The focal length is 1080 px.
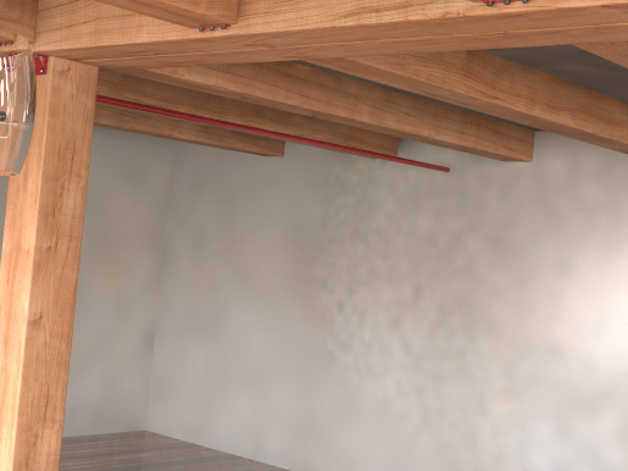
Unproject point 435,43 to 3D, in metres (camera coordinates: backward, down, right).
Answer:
(-4.28, -0.77, 0.49)

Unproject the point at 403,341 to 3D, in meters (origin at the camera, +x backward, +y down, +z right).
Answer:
(-9.97, 0.97, 0.82)

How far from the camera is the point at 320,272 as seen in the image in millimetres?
10697

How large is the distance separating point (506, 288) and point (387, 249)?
1.36 meters

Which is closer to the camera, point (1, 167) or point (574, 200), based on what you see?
point (1, 167)

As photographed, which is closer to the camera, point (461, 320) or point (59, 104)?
point (59, 104)

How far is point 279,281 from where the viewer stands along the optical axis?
36.3ft

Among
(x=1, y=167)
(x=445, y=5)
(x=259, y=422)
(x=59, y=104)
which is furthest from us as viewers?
(x=259, y=422)

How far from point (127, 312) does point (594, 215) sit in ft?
18.0

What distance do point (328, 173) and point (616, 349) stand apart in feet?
11.4

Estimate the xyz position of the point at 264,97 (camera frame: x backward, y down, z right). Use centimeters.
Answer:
(-673, -86, -31)

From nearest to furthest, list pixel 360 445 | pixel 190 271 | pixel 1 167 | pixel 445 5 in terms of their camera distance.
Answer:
pixel 1 167 → pixel 445 5 → pixel 360 445 → pixel 190 271

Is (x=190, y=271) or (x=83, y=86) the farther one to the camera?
(x=190, y=271)

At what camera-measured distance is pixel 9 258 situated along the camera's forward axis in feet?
18.7

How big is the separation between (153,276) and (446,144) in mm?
4870

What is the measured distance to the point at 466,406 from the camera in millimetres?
9460

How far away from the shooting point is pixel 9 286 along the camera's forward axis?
18.7 ft

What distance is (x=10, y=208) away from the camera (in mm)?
5734

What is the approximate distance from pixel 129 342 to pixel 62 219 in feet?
21.3

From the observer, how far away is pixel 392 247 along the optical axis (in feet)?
33.2

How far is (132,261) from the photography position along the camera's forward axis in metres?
12.0

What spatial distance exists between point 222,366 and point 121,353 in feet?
4.01

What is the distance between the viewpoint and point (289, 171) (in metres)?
11.1
